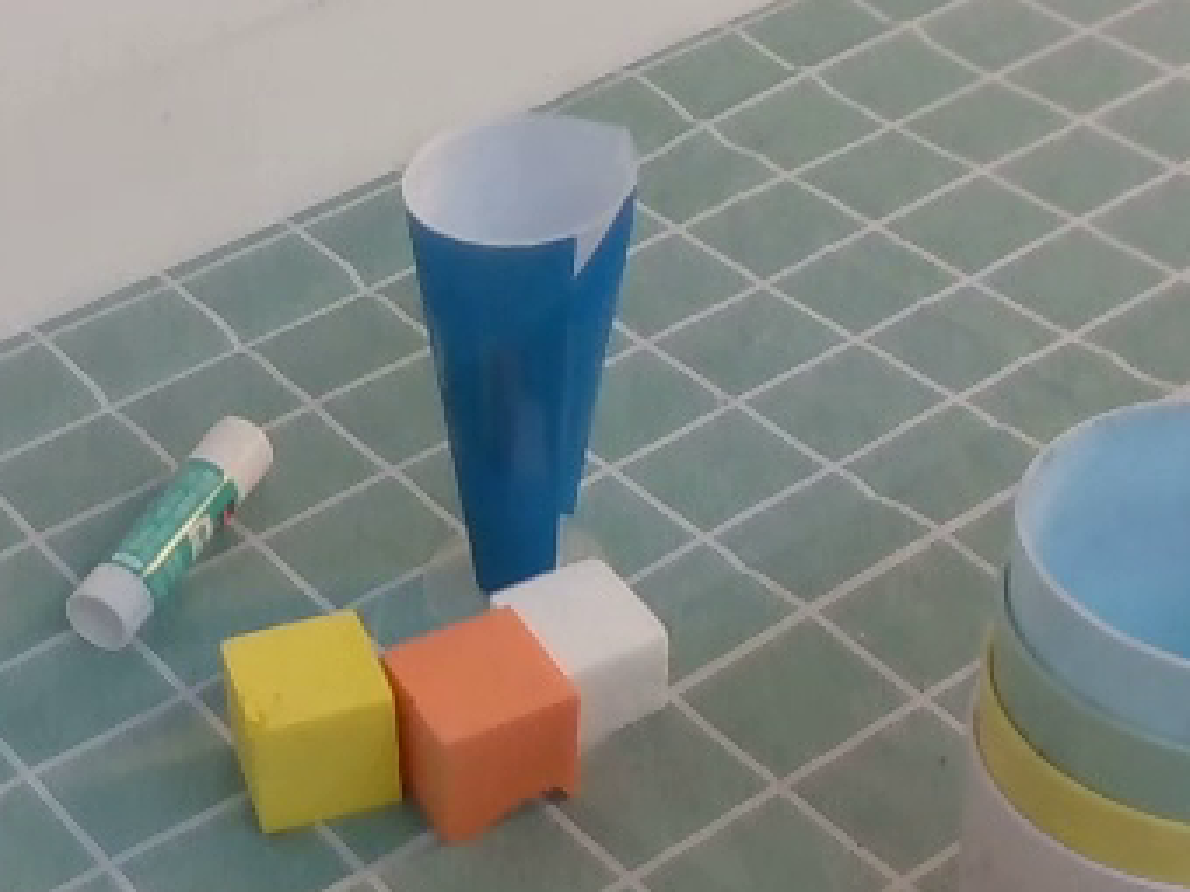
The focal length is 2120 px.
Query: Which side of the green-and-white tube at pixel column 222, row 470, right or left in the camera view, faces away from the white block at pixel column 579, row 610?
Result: left
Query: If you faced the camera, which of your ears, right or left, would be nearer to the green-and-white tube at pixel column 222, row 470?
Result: right
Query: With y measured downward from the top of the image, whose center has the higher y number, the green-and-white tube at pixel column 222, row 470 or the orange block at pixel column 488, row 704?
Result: the orange block
